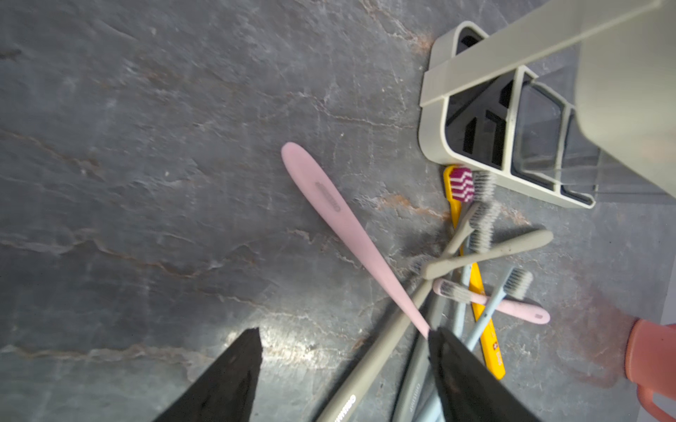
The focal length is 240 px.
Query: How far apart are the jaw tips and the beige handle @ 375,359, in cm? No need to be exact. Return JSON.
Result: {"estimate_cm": 6}
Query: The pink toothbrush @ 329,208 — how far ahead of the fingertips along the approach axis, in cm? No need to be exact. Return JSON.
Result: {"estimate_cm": 5}
